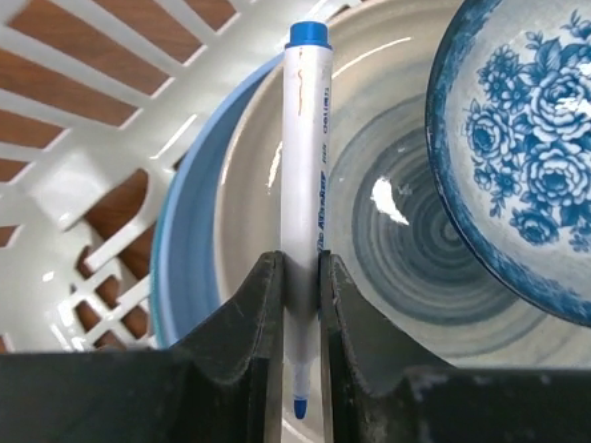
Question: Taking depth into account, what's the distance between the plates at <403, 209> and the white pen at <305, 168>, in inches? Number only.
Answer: 3.1

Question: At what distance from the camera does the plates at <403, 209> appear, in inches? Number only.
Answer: 8.1

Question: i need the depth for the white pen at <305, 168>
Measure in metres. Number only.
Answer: 0.137

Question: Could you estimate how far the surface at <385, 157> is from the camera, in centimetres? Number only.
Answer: 20.5

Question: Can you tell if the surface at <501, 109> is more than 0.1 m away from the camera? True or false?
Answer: True.

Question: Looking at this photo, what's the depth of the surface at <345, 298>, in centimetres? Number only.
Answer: 10.6

